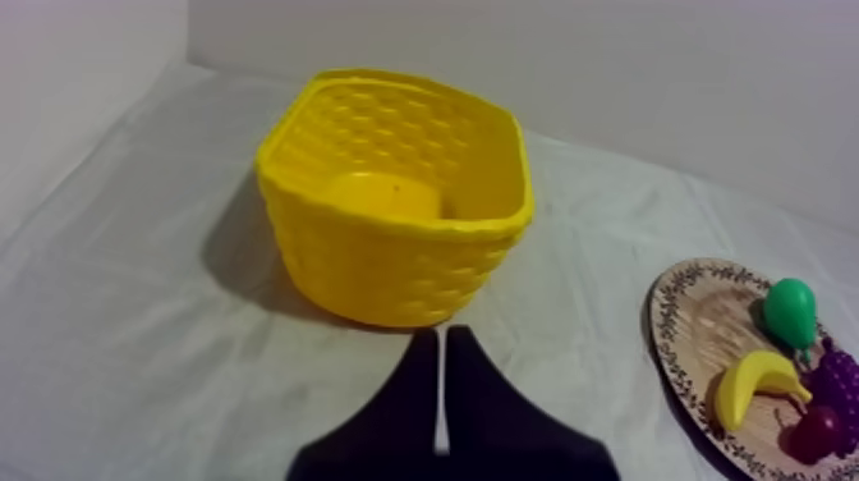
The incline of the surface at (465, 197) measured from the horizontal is 74 degrees.
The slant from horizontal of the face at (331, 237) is 82 degrees.
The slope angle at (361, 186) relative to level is 9 degrees.
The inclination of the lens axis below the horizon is 38 degrees.
